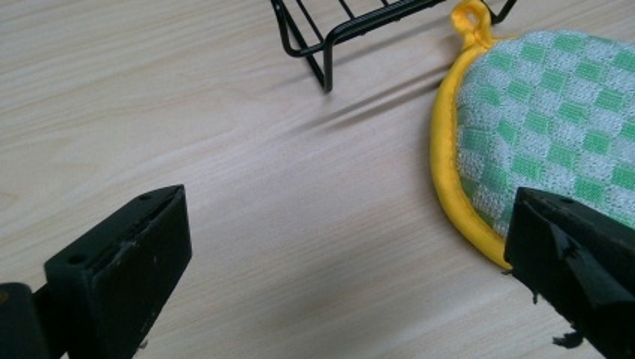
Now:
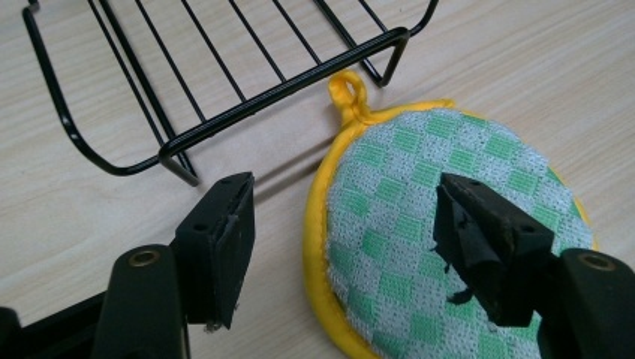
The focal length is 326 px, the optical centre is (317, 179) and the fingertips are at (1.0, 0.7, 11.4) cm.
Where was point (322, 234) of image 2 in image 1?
[453, 128]
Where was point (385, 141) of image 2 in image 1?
[513, 52]
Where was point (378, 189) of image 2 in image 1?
[508, 88]
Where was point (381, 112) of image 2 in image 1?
[500, 39]
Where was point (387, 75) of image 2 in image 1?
[503, 13]
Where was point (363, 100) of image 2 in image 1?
[486, 25]
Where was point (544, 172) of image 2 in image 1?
out of view
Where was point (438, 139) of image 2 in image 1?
[564, 53]
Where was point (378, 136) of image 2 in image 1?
[506, 48]
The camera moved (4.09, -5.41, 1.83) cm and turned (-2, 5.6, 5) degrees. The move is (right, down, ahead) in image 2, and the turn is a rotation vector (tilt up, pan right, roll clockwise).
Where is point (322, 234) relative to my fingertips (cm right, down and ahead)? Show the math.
Match in image 1: (453, 128)
Lens distortion: small
Corrected for the turn = (453, 128) rotated by (2, -5.6, -5) degrees = (412, 108)
Parallax in y = 108 - 234 = -126 px
Pixels from centre = 108 - 179 = -71 px
Depth = (focal length × move down - pixels from centre × move ahead) / parallax = (326 × (-5.41) - (-71) × 1.83) / (-126) = (-1763.66 - (-129.93)) / (-126) = -1633.73 / (-126) = 13.0 cm
Right of the camera = (x - centre x) × depth / focal length = (322 - 317) × 13.0 / 326 = 0.2 cm
Down from the camera = (y - centre y) × depth / focal length = (234 - 179) × 13.0 / 326 = 2.2 cm
From the fingertips = (right, down, depth) - fingertips = (0.2, 2.2, 13.0) - (1.0, 0.7, 11.4) = (-0.8, 1.5, 1.6) cm
Is that point where the fingertips would close? no
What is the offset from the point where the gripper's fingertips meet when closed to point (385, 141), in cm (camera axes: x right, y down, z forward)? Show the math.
Match in image 1: (513, 52)
Lens distortion: small
Corrected for the turn = (513, 52) rotated by (2, -5.6, -5) degrees = (463, 31)
Parallax in y = 31 - 141 = -110 px
Pixels from centre = 31 - 179 = -148 px
Depth = (focal length × move down - pixels from centre × move ahead) / parallax = (326 × (-5.41) - (-148) × 1.83) / (-110) = (-1763.66 - (-270.84)) / (-110) = -1492.82 / (-110) = 13.6 cm
Right of the camera = (x - centre x) × depth / focal length = (385 - 317) × 13.6 / 326 = 2.8 cm
Down from the camera = (y - centre y) × depth / focal length = (141 - 179) × 13.6 / 326 = -1.6 cm
From the fingertips = (right, down, depth) - fingertips = (2.8, -1.6, 13.6) - (1.0, 0.7, 11.4) = (1.8, -2.3, 2.2) cm
Is that point where the fingertips would close? no
